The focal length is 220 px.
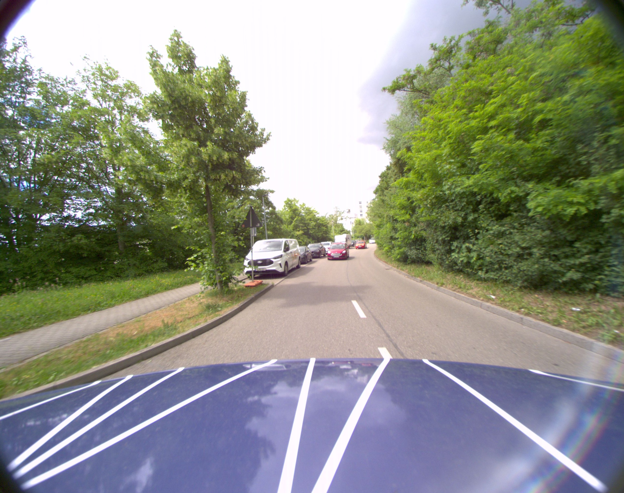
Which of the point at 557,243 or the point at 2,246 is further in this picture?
the point at 2,246

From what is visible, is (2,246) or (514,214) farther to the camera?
(2,246)

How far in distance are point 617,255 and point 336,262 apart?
52.8 feet

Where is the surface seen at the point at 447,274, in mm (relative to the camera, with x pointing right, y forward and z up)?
(4682, 7622, -880)

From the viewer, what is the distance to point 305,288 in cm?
863

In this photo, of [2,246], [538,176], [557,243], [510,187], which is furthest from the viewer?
[2,246]

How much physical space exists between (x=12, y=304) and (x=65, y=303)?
112cm

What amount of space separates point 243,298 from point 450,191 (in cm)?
658

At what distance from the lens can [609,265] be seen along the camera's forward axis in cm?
341

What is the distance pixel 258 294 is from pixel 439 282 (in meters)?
6.02

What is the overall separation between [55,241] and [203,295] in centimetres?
930

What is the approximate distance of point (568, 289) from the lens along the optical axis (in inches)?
149

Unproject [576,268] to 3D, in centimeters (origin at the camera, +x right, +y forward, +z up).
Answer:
(450, 374, -32)

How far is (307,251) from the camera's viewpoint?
18.0 m

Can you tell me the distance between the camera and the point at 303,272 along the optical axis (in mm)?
13572

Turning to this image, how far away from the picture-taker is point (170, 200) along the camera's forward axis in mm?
6811

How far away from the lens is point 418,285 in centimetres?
854

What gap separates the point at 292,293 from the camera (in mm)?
7831

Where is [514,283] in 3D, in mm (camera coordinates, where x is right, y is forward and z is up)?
(4492, 4894, -770)

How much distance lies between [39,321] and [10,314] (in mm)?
1175

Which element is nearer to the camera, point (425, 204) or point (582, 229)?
point (582, 229)

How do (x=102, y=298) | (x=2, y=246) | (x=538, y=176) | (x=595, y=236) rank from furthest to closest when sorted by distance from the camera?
(x=2, y=246), (x=102, y=298), (x=538, y=176), (x=595, y=236)

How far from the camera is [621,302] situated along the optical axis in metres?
3.32
